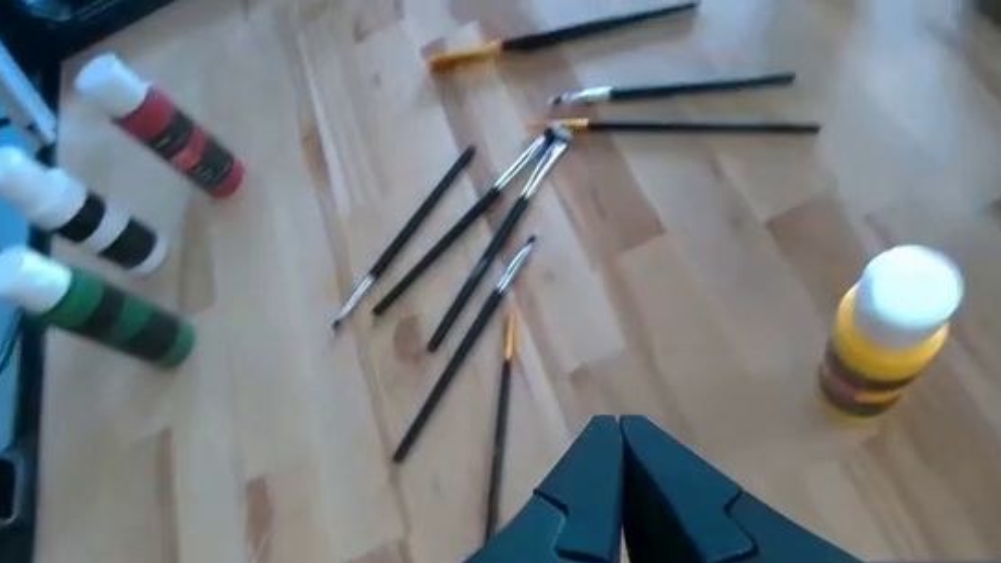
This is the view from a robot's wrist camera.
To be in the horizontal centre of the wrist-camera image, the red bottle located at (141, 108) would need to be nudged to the right.
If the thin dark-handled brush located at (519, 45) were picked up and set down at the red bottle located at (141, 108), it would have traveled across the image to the left.
